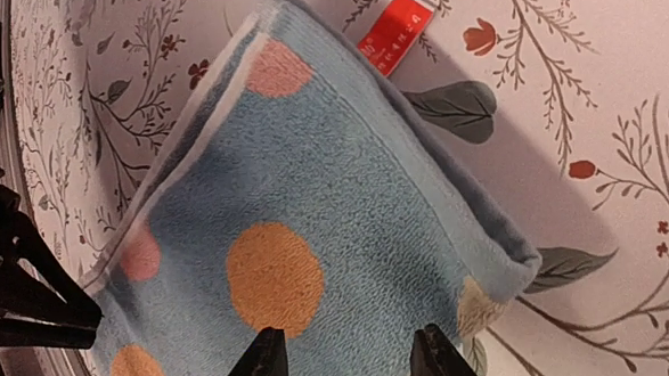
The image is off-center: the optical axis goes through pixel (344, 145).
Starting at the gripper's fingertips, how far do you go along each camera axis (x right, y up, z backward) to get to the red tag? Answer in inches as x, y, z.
(0.8, 3.8, -1.4)
